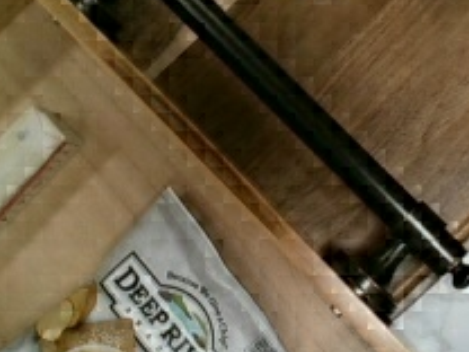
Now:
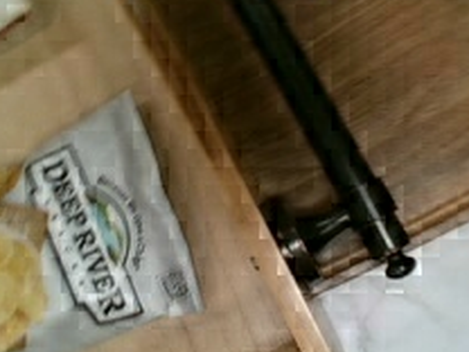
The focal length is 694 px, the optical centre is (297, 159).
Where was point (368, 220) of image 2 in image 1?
[424, 242]
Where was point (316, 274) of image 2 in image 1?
[391, 304]
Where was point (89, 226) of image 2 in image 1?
[171, 322]
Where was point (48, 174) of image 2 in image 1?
[121, 284]
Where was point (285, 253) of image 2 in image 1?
[359, 293]
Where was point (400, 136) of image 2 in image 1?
[423, 155]
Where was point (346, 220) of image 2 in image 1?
[403, 247]
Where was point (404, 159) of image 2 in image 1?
[433, 174]
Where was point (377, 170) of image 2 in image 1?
[414, 193]
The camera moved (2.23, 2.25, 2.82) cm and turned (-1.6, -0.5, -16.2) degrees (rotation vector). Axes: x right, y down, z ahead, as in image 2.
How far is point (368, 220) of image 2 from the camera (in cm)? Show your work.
Same point in image 1: (424, 242)
Lens distortion: small
Without the rotation = (424, 242) rotated by (1.6, 0.5, 16.2) degrees = (404, 256)
Disparity in x = 404 - 368 = 36 px
Pixels from centre = 404 - 297 = 107 px
Depth = (focal length · move right - pixels from centre · move ahead) / disparity = (694 · 2.23 - 107 · 2.82) / 36 = (1547.62 - 301.74) / 36 = 1245.88 / 36 = 34.6 cm
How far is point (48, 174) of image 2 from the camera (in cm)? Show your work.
Same point in image 1: (121, 284)
Lens distortion: small
Without the rotation = (121, 284) rotated by (1.6, 0.5, 16.2) degrees = (103, 211)
Disparity in x = 103 - 48 = 55 px
Pixels from centre = 103 - 297 = -194 px
Depth = (focal length · move right - pixels from centre · move ahead) / disparity = (694 · 2.23 - (-194) · 2.82) / 55 = (1547.62 - (-547.08)) / 55 = 2094.7 / 55 = 38.1 cm
